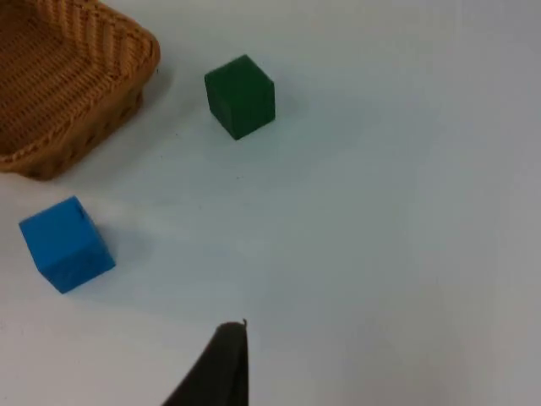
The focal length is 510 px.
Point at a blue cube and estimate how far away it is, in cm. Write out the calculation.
Location: (66, 244)
Edges: (48, 209), (84, 282)
Size in the image = √((84 − 48)² + (282 − 209)²) = 81 px
Actual size ≈ 6.6 cm
Depth = focal length × actual size ÷ size in the image = 510 × 6.6 ÷ 81 = 41.6 cm
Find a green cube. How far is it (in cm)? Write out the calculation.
Location: (240, 95)
Edges: (225, 64), (258, 128)
Size in the image = √((258 − 225)² + (128 − 64)²) = 72 px
Actual size ≈ 6.8 cm
Depth = focal length × actual size ÷ size in the image = 510 × 6.8 ÷ 72 = 48.2 cm
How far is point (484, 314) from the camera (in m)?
0.41
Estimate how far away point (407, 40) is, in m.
0.57
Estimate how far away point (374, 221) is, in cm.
45.7
